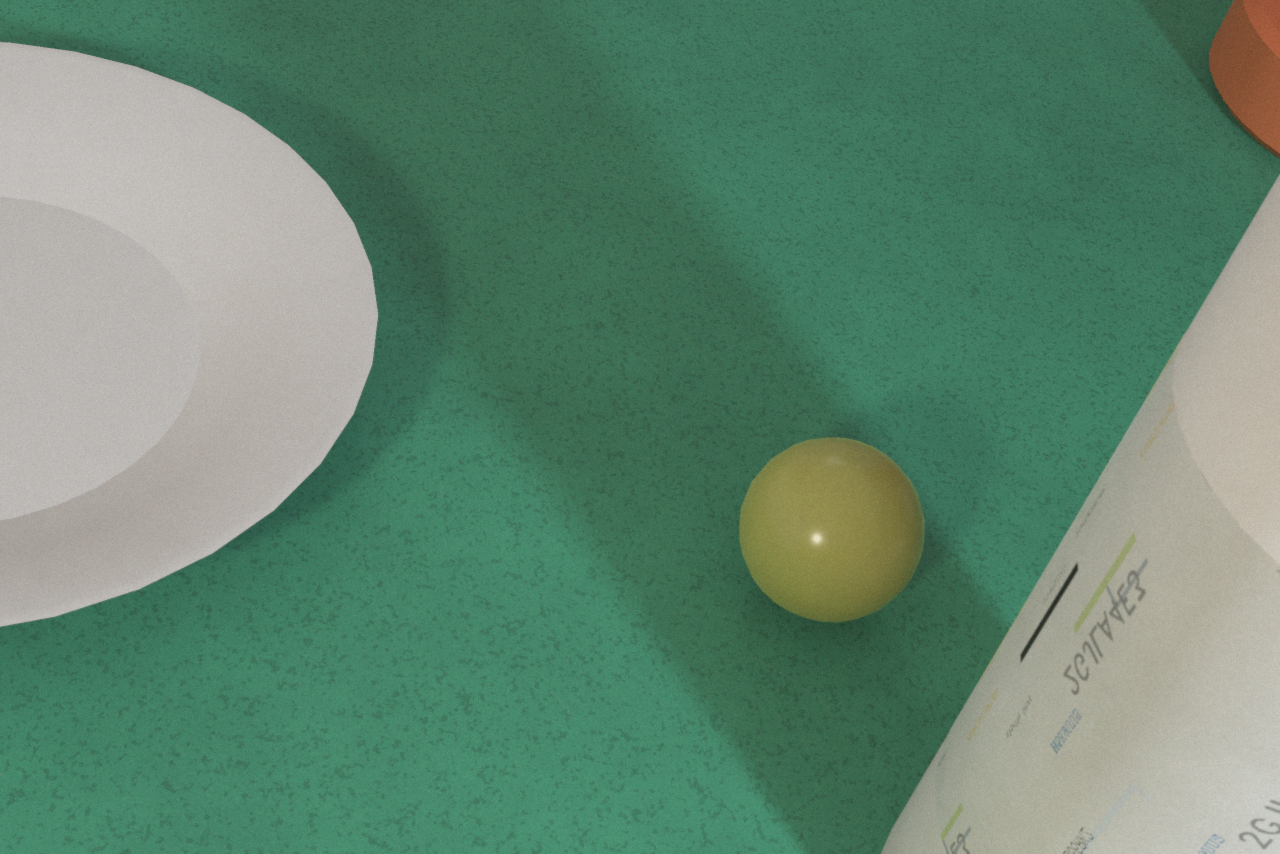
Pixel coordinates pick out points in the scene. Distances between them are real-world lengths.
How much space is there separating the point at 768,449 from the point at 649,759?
10.2 centimetres

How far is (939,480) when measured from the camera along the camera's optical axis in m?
0.434

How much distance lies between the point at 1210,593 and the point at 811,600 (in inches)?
5.72

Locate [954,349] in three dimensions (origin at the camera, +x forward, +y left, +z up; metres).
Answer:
(0.471, -0.089, 0.022)

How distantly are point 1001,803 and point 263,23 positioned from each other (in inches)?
13.55

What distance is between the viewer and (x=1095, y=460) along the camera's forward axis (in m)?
0.451

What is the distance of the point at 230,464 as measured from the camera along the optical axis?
0.375 metres

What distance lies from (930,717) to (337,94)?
256 millimetres

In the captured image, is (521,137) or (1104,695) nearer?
(1104,695)

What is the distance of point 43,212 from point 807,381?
0.206 meters

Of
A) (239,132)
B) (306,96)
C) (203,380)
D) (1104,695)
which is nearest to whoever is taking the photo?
(1104,695)

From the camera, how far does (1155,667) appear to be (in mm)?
247

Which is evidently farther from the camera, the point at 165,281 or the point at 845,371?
the point at 845,371

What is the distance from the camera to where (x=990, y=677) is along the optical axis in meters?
0.302

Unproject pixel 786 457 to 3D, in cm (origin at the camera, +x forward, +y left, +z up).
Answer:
(37.9, -3.3, -0.7)

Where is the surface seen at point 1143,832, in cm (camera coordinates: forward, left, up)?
(26.3, -8.0, -6.4)

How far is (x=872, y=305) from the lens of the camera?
47.7 cm

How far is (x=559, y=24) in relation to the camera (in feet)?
1.785

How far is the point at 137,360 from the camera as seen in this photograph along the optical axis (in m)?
0.404

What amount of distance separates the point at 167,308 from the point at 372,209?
71 millimetres

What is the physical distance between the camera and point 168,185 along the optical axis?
43.9 cm

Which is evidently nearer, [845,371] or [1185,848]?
[1185,848]

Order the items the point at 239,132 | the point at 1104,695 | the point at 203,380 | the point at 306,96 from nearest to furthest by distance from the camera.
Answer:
1. the point at 1104,695
2. the point at 203,380
3. the point at 239,132
4. the point at 306,96
